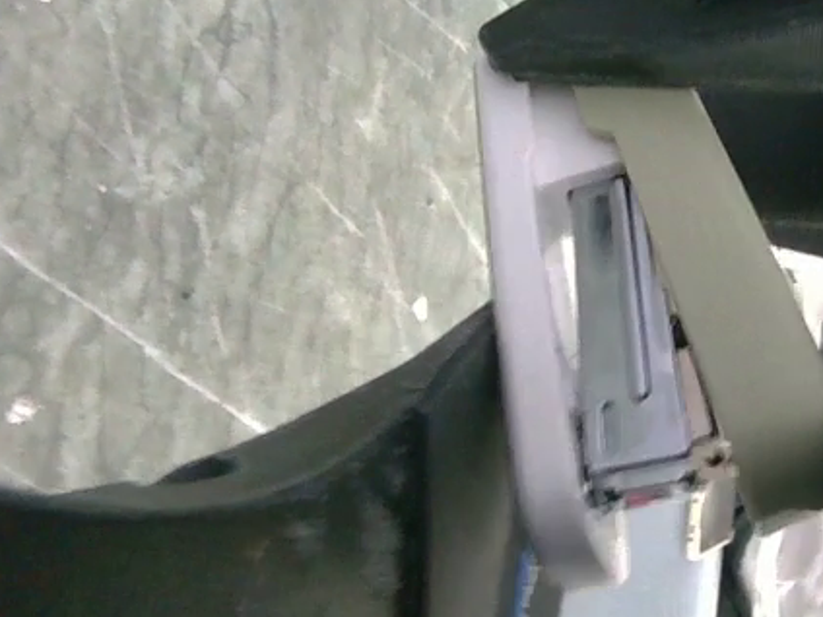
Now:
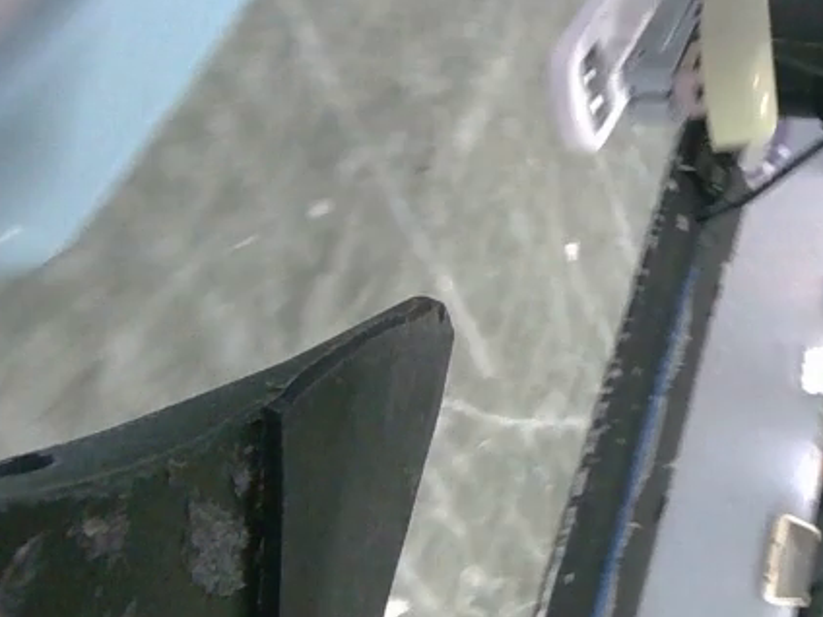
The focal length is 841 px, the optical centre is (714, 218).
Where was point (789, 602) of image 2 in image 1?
[708, 549]
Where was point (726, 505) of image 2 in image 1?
hidden
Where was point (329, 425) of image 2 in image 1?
on the gripper
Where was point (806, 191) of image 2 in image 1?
hidden
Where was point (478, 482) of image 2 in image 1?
out of view
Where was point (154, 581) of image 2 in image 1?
on the gripper
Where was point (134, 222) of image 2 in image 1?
out of view
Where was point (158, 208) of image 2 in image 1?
out of view
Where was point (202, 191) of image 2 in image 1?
out of view
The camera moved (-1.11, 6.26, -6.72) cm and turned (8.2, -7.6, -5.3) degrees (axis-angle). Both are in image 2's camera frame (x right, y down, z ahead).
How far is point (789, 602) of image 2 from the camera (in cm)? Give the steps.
Match in image 1: (708, 549)
Lens distortion: small
Without the rotation = (708, 549) rotated by (-8.2, 7.6, 5.3) degrees = (785, 703)
Shift in y = 703 - 602 = 101 px
Pixels from centre = 703 - 218 = 485 px
Depth = (focal length · move down - pixels from centre · move ahead) / shift = (841 · 6.26 - 485 · (-6.72)) / 101 = (5264.66 - (-3259.2)) / 101 = 8523.86 / 101 = 84.4 cm
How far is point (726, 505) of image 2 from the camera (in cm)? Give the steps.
Match in image 1: hidden, so can't triangulate
Estimated depth ≈ 66.9 cm
